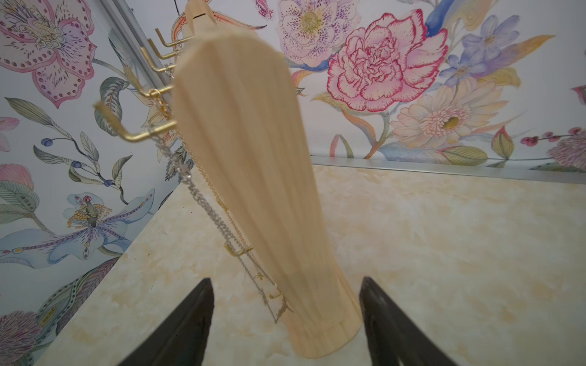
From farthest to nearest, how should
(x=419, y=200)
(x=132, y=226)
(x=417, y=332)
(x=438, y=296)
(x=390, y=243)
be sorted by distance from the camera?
(x=132, y=226), (x=419, y=200), (x=390, y=243), (x=438, y=296), (x=417, y=332)

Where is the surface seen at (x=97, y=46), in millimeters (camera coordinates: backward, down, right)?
(-368, -217, -341)

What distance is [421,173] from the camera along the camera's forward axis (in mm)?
349

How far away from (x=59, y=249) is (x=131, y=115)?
256 mm

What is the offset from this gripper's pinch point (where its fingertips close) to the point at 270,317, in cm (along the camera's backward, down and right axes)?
(-16.7, 11.8, -2.0)

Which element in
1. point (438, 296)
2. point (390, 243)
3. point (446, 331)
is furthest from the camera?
point (390, 243)

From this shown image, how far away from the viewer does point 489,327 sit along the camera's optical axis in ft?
0.689

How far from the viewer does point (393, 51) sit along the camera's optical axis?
0.933 feet

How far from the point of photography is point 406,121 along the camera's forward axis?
0.343 metres

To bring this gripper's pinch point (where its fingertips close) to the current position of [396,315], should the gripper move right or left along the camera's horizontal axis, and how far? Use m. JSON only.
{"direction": "right", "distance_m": 0.037}

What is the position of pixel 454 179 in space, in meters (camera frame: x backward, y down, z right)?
(-0.326, 0.006, 0.269)

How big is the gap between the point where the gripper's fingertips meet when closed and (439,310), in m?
0.234

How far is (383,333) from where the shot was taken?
7.5 cm

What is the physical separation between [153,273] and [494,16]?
22.42 inches

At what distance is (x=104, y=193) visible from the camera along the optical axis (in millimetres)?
400

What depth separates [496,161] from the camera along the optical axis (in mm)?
335

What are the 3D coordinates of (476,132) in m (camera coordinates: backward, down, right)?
(-0.315, -0.062, 0.295)

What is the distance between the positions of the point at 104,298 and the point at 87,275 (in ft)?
0.319

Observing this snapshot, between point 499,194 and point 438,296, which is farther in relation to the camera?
point 499,194

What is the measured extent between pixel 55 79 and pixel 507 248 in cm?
68.4

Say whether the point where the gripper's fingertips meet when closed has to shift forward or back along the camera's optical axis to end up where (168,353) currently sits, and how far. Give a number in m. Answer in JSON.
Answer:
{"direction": "back", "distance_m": 0.035}

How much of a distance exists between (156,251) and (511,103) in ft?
1.939

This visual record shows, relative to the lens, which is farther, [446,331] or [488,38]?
[488,38]

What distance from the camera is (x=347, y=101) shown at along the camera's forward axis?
354mm

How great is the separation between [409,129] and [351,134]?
97 millimetres

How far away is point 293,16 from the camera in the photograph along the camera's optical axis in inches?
11.74

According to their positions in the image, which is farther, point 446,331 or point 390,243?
point 390,243
